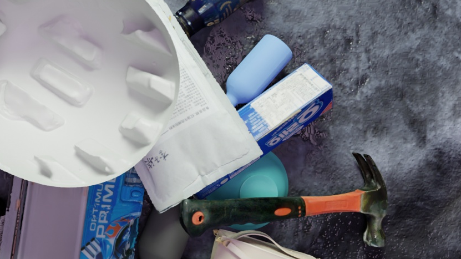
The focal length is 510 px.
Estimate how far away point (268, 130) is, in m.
0.643
